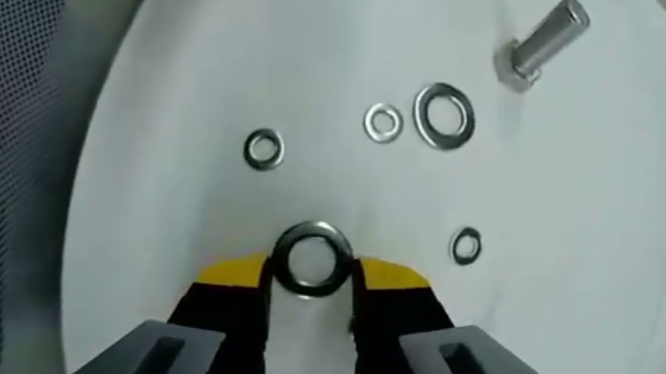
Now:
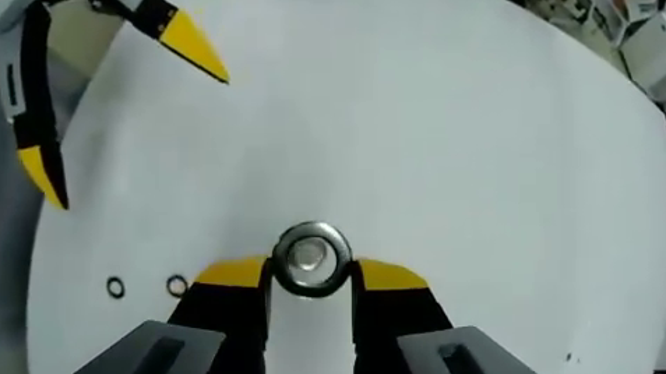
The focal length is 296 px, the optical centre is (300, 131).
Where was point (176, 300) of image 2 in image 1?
[383, 146]
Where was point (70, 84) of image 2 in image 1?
out of view
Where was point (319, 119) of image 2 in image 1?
out of view
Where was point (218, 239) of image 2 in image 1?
[428, 53]
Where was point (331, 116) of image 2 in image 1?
out of view
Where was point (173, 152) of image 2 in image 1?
out of view
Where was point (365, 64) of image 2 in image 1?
out of view
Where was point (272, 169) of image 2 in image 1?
out of view
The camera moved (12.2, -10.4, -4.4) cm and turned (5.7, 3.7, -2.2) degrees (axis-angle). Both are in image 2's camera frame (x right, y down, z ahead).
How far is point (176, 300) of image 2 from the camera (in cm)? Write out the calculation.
In image 1: (383, 146)
Lens distortion: too large to triangulate
Estimated depth ≈ 18.0 cm
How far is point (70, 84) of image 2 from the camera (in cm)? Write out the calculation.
In image 1: out of view, so can't triangulate
Estimated depth ≈ 22.8 cm
